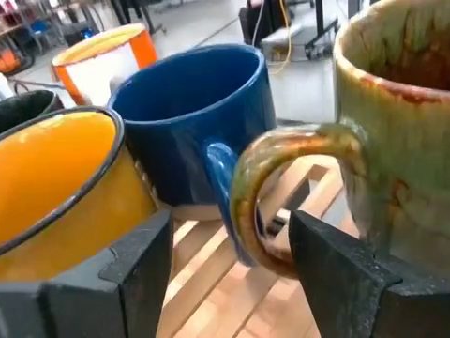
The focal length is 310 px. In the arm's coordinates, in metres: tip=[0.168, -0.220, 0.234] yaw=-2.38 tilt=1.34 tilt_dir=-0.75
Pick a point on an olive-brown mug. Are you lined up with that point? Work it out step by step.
Olive-brown mug: at (426, 131)
Where the gripper would land if lowered vertically: (236, 221)
Error right in the image ~ 0.052 m
Error up in the image ~ -0.014 m (as if seen from straight overhead; perspective puts the point's pixel above the landing spot)
Image right, in the arm's axes = (cos(yaw), sin(yaw)) = (cos(-2.38), sin(-2.38)) = (-0.724, -0.690)
Image up, in the arm's axes = (-sin(yaw), cos(yaw)) = (0.690, -0.724)
Move = error right * image right + error up * image up = 0.052 * (-0.724, -0.690) + (-0.014) * (0.690, -0.724) = (-0.047, -0.026) m
Goal = tip + move = (0.168, -0.220) + (-0.047, -0.026) = (0.121, -0.246) m
Length of the move = sqrt((-0.047)**2 + (-0.026)**2) = 0.054 m
Lined up (within 0.02 m)? 0.054 >= 0.02, so no
